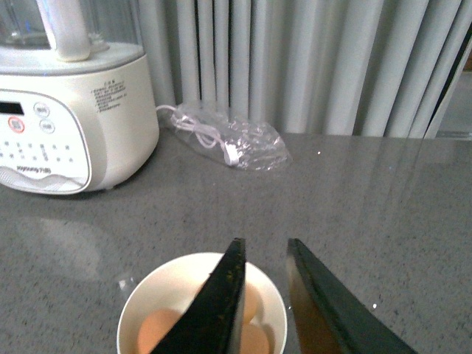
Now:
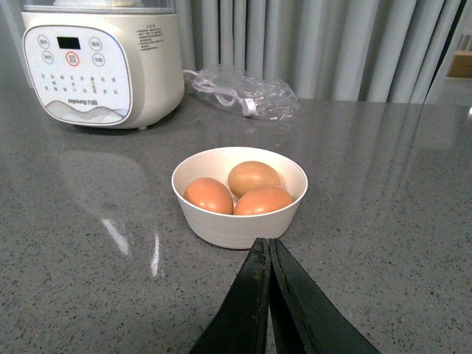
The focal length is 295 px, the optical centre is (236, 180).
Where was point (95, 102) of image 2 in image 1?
[48, 170]
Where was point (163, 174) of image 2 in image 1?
[124, 268]
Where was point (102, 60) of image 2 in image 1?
[52, 127]
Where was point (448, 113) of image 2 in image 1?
[450, 154]
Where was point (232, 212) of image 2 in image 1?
out of view
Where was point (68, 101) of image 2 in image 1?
[17, 168]
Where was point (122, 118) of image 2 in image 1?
[81, 186]
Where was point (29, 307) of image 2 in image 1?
out of view
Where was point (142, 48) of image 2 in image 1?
[100, 109]
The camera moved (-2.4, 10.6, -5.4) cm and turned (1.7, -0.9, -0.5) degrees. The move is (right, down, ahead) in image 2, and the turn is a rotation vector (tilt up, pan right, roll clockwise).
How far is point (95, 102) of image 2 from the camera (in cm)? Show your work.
Same point in image 1: (48, 170)
Lens distortion: small
With the camera's turn undone = (48, 170) rotated by (-1.7, 0.9, 0.5) degrees = (55, 177)
Shift in y = 177 - 102 = 75 px
Pixels from centre = 177 - 180 = -3 px
Depth = (focal length * move down - pixels from centre * move ahead) / shift = (295 * 10.6 - (-3) * (-5.4)) / 75 = (3127 - 16.2) / 75 = 3110.8 / 75 = 41.5 cm
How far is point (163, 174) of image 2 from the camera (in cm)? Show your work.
Same point in image 1: (124, 268)
Lens distortion: small
With the camera's turn undone = (124, 268) rotated by (-1.7, 0.9, 0.5) degrees = (127, 276)
Shift in y = 276 - 174 = 102 px
Pixels from centre = 276 - 180 = 96 px
Depth = (focal length * move down - pixels from centre * move ahead) / shift = (295 * 10.6 - 96 * (-5.4)) / 102 = (3127 - (-518.4)) / 102 = 3645.4 / 102 = 35.7 cm
